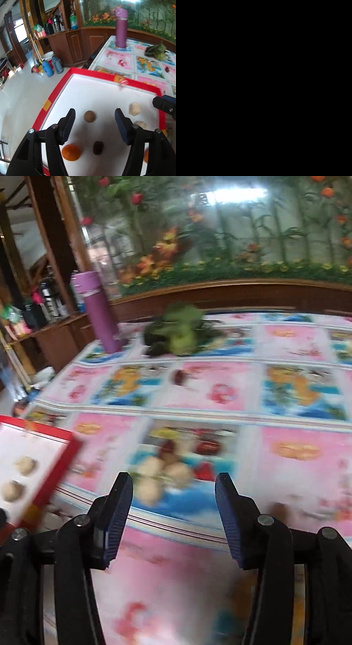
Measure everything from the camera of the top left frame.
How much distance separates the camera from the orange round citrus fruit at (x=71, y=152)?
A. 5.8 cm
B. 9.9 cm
B. 9.9 cm
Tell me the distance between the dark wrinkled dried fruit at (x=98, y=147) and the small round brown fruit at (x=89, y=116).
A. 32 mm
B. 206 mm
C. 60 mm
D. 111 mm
C. 60 mm
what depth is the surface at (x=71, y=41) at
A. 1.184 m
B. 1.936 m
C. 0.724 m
A. 1.184 m
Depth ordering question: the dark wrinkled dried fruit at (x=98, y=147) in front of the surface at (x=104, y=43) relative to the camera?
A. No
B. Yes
B. Yes
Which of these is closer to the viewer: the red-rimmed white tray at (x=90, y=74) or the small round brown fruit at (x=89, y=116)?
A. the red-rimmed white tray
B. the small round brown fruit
B. the small round brown fruit
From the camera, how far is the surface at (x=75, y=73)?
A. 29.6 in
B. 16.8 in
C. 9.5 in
C. 9.5 in
